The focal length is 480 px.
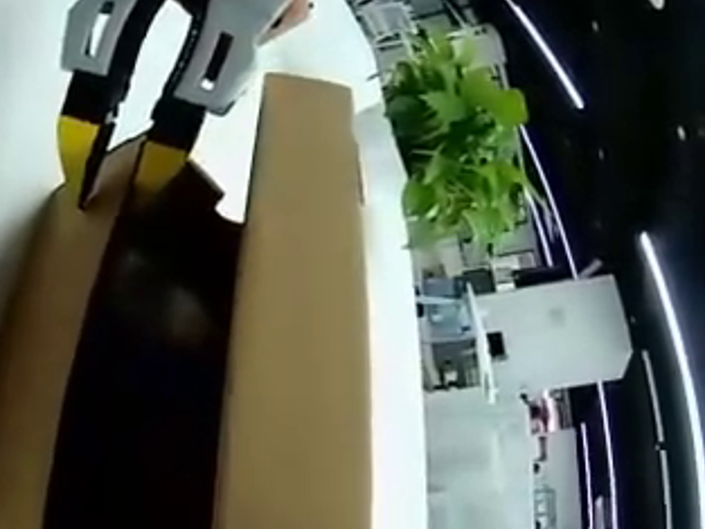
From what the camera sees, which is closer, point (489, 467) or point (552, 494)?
point (489, 467)

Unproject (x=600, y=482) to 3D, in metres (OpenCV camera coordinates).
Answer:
(3.174, 2.421, 4.828)

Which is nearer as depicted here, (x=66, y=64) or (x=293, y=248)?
(x=293, y=248)

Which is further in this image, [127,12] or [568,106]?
[568,106]

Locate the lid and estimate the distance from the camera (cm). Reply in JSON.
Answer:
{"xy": [291, 406], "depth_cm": 11.9}

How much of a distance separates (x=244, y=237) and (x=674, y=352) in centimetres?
502.1

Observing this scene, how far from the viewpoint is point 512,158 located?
70.7 centimetres

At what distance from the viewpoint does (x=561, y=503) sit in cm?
492.9

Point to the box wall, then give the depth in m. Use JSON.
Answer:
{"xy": [14, 451], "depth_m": 0.135}

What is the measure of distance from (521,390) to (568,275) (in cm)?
156.3

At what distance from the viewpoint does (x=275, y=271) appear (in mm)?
144

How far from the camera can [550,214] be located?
230.24 inches

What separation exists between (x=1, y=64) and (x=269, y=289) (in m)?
0.257

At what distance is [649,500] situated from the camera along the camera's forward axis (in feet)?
13.595

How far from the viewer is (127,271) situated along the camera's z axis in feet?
0.724

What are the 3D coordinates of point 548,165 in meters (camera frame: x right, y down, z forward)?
(2.622, -1.411, 5.906)

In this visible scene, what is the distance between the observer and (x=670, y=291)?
388.1 centimetres

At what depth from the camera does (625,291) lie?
4.988m

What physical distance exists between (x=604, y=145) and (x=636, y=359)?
238.9 centimetres

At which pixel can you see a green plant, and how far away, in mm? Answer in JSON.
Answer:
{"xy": [460, 136], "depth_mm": 656}
